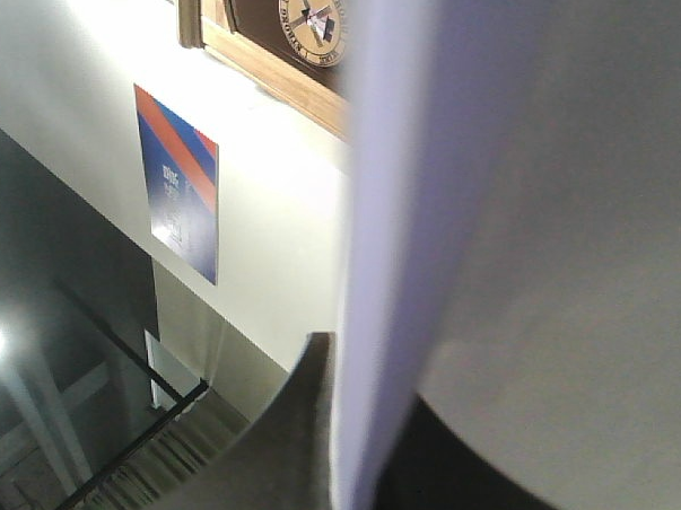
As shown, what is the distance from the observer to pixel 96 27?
137.8cm

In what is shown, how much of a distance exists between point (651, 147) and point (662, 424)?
1.003ft

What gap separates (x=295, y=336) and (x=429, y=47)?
1.466 metres

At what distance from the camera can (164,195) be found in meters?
1.619

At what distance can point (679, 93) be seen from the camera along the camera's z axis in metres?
0.364

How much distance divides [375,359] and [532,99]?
33.2 cm

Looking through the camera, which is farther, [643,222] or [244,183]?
[244,183]

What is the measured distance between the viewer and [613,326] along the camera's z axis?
526 millimetres

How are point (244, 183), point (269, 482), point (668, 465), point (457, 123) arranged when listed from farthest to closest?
point (244, 183) > point (668, 465) > point (457, 123) > point (269, 482)

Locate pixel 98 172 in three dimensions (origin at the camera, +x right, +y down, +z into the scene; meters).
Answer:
(-0.789, -0.272, 1.813)

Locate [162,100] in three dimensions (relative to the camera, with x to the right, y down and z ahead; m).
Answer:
(-0.440, -0.381, 1.359)

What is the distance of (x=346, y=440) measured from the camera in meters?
0.114

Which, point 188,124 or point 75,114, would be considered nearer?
point 188,124

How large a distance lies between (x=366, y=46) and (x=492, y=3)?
2.76 inches

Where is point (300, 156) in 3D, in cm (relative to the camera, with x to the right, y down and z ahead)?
(-8.3, -20.7, 114.9)

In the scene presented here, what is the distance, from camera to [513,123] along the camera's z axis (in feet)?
1.257

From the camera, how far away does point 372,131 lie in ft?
0.868

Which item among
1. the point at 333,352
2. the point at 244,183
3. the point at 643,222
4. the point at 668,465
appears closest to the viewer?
the point at 333,352

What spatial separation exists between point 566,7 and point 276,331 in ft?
4.635

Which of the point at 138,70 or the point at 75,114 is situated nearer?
the point at 138,70

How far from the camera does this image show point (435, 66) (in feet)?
0.515

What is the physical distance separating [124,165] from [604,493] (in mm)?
1507

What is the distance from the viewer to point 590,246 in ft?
1.531
